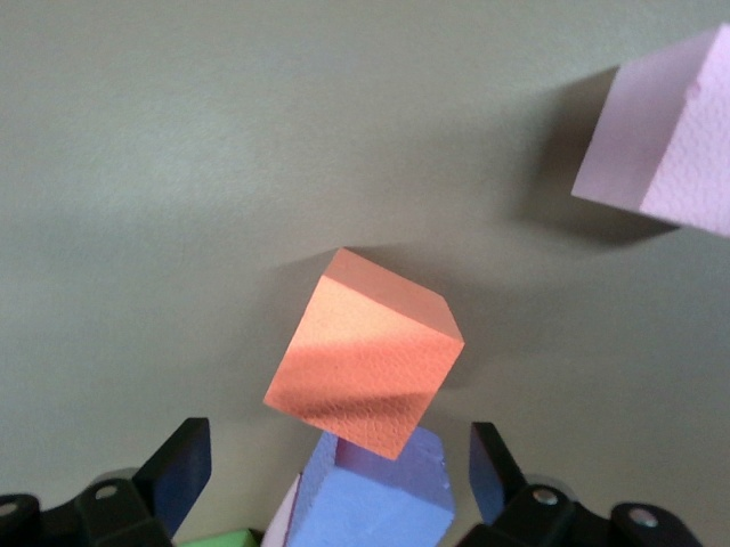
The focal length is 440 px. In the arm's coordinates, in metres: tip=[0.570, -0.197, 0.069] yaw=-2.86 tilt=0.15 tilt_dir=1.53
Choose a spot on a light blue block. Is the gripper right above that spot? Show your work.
Light blue block: pixel (361, 498)
Where the gripper would land: (344, 425)
Gap right in the image ≈ 0.006 m
Gap up in the image ≈ -0.038 m
Image right, in the arm's axes = (cos(yaw), sin(yaw)) = (cos(-2.86), sin(-2.86)) = (-0.961, -0.278)
Image up, in the arm's axes = (-sin(yaw), cos(yaw)) = (0.278, -0.961)
Move = gap right × image right + gap up × image up = 0.006 × (-0.961, -0.278) + (-0.038) × (0.278, -0.961) = (-0.016, 0.035) m
Target = tip + move = (0.570, -0.197) + (-0.016, 0.035) = (0.554, -0.162) m
Distance to move = √((-0.016)² + 0.035²) = 0.038 m
Lined up (within 0.02 m)? 0.038 ≥ 0.02, so no
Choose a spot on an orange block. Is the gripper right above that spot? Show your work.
Orange block: pixel (376, 344)
Where the gripper would land: (344, 425)
Gap right in the image ≈ 0.013 m
Gap up in the image ≈ 0.036 m
Image right, in the arm's axes = (cos(yaw), sin(yaw)) = (cos(-2.86), sin(-2.86)) = (-0.961, -0.278)
Image up, in the arm's axes = (-sin(yaw), cos(yaw)) = (0.278, -0.961)
Move = gap right × image right + gap up × image up = 0.013 × (-0.961, -0.278) + 0.036 × (0.278, -0.961) = (-0.002, -0.038) m
Target = tip + move = (0.570, -0.197) + (-0.002, -0.038) = (0.568, -0.235) m
Distance to move = √((-0.002)² + (-0.038)²) = 0.038 m
Lined up (within 0.02 m)? 0.038 ≥ 0.02, so no
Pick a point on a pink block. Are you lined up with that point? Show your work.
Pink block: pixel (657, 156)
Where the gripper would land: (344, 425)
Gap right in the image ≈ 0.111 m
Gap up in the image ≈ 0.102 m
Image right, in the arm's axes = (cos(yaw), sin(yaw)) = (cos(-2.86), sin(-2.86)) = (-0.961, -0.278)
Image up, in the arm's axes = (-sin(yaw), cos(yaw)) = (0.278, -0.961)
Move = gap right × image right + gap up × image up = 0.111 × (-0.961, -0.278) + 0.102 × (0.278, -0.961) = (-0.078, -0.129) m
Target = tip + move = (0.570, -0.197) + (-0.078, -0.129) = (0.492, -0.326) m
Distance to move = √((-0.078)² + (-0.129)²) = 0.151 m
Lined up (within 0.02 m)? 0.151 ≥ 0.02, so no
